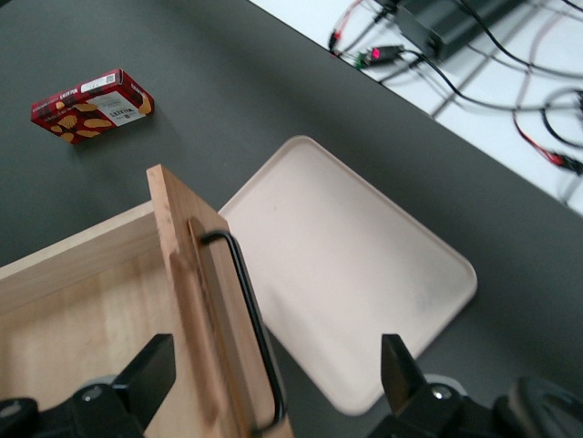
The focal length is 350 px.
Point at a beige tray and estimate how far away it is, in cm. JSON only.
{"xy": [347, 271], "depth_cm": 53.5}
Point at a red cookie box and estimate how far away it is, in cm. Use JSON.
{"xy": [102, 104], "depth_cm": 67.8}
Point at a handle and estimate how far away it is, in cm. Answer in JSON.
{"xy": [278, 387], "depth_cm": 24.4}
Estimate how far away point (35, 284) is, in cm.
35.9
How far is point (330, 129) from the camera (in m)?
0.611
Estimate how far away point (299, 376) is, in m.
0.510
